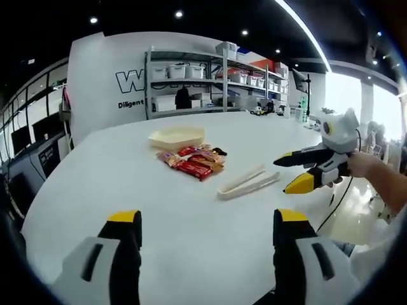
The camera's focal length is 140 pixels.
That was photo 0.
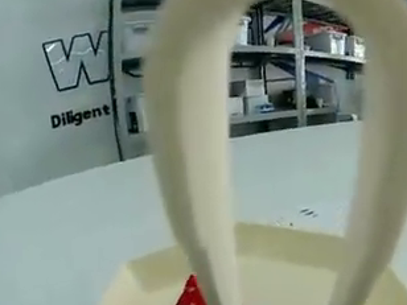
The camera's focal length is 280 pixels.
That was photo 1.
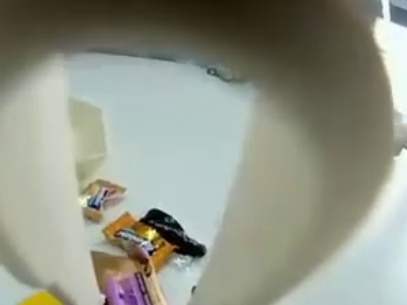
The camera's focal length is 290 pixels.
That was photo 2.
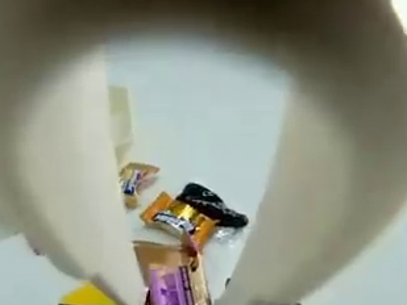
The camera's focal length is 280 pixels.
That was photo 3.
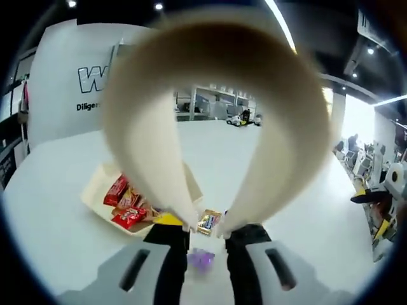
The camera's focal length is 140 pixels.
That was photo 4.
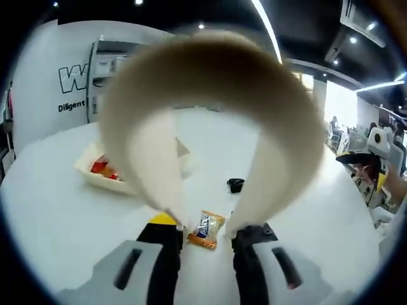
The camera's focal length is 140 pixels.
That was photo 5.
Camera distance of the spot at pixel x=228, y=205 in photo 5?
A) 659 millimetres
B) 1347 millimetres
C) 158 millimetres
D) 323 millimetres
C) 158 millimetres
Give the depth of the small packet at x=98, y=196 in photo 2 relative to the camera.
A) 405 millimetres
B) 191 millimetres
B) 191 millimetres
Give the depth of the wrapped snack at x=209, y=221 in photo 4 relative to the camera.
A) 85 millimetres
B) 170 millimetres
B) 170 millimetres
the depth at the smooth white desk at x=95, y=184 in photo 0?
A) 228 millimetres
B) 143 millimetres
A) 228 millimetres
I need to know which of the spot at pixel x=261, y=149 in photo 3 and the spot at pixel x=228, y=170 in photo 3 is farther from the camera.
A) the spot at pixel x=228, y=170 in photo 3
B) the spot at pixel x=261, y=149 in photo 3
B) the spot at pixel x=261, y=149 in photo 3
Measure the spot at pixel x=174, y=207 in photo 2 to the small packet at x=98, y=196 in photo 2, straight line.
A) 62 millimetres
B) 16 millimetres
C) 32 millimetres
A) 62 millimetres
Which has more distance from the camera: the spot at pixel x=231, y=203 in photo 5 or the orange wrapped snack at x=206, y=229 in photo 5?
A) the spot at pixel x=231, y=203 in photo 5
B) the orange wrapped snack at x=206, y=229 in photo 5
A) the spot at pixel x=231, y=203 in photo 5
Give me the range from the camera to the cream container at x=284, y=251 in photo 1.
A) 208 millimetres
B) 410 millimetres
A) 208 millimetres
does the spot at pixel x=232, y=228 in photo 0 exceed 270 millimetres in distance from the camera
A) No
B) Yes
A) No
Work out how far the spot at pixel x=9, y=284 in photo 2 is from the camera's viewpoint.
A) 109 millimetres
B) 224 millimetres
A) 109 millimetres
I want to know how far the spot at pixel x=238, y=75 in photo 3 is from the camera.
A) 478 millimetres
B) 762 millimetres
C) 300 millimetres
A) 478 millimetres
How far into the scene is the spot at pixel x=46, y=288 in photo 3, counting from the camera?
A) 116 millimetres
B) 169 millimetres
A) 116 millimetres
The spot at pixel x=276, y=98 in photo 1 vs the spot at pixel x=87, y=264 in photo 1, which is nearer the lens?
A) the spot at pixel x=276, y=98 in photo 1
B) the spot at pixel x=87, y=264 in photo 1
B) the spot at pixel x=87, y=264 in photo 1
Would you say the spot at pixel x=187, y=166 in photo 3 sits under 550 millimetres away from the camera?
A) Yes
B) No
A) Yes
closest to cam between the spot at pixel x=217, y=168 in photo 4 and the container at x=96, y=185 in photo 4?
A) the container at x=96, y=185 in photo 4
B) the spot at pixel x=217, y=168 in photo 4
A) the container at x=96, y=185 in photo 4
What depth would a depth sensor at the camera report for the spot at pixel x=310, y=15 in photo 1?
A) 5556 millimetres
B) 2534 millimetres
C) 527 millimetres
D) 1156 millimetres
B) 2534 millimetres
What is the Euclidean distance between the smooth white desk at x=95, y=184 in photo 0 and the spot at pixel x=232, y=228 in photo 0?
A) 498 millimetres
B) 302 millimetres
B) 302 millimetres
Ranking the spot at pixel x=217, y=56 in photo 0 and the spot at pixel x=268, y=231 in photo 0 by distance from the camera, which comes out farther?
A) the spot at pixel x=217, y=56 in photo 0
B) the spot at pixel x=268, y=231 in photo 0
A) the spot at pixel x=217, y=56 in photo 0
